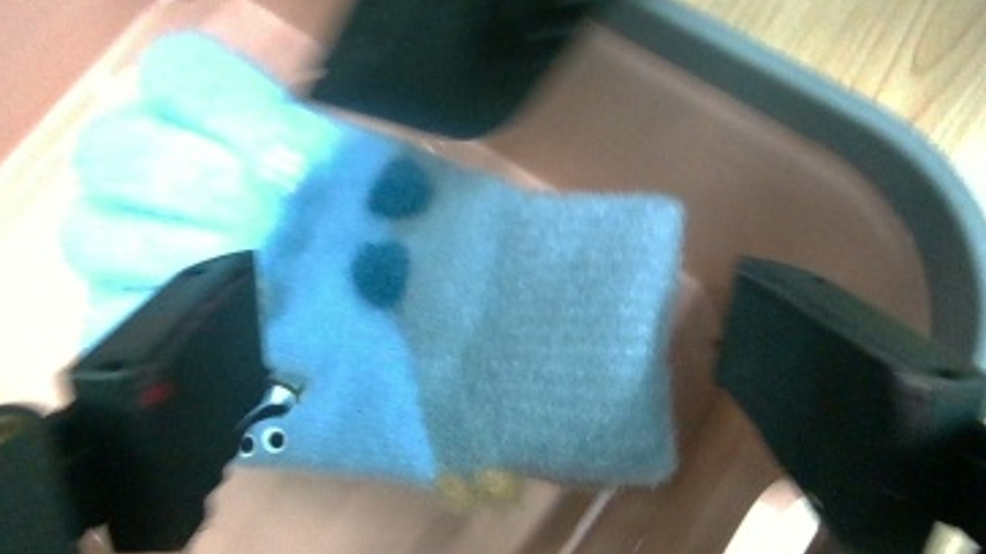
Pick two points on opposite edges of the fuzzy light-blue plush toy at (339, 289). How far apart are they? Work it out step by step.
Real size ≈ 12.7 cm
Edges: (79, 199), (669, 405)
Size in the image = √((669 - 79)² + (405 - 199)²) = 625 px
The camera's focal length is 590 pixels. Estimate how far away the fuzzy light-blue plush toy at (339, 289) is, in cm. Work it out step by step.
Depth = focal length × real size / size in the image = 590 × 12.7 / 625 = 12.0 cm
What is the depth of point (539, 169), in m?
0.190
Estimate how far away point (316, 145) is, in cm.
12.9
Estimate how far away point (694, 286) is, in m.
0.180
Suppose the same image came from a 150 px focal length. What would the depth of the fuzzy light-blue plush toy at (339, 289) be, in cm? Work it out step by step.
Depth = focal length × real size / size in the image = 150 × 12.7 / 625 = 3.0 cm
